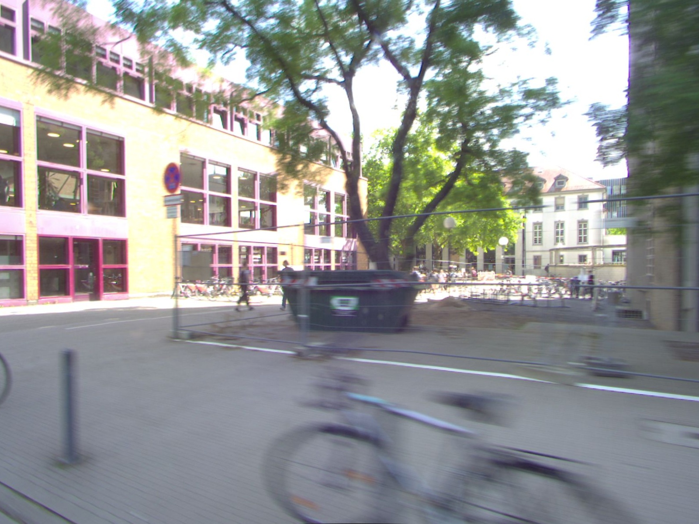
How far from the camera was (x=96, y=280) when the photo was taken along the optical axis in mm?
19301

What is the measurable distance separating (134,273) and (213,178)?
11.4 meters

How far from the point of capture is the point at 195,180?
30767 mm

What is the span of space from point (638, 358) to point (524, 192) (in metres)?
12.7

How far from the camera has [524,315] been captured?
1785cm

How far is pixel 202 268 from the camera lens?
9205 millimetres

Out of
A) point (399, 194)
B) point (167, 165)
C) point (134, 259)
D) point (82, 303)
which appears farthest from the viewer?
point (134, 259)

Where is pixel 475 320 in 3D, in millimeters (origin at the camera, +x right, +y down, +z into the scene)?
(4195, 1873, 14171)

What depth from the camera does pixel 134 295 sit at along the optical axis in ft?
67.6

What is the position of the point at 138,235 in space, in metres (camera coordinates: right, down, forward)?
(-10.19, -1.24, 20.77)

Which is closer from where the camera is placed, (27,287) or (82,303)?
(27,287)

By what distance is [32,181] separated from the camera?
670 inches

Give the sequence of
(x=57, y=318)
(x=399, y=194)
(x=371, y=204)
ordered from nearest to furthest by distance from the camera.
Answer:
(x=399, y=194) → (x=57, y=318) → (x=371, y=204)

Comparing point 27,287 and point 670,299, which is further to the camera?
point 27,287

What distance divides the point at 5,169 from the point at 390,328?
31.2 m

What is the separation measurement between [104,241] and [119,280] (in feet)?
14.7

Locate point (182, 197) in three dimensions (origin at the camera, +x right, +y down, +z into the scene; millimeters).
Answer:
(-3184, -1188, 8248)

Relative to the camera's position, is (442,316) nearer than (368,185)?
Yes

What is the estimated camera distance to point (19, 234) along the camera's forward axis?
16719mm

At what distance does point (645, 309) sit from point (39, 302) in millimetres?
24463

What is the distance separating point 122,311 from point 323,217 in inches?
860

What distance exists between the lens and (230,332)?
902 cm

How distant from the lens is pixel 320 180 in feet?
55.8
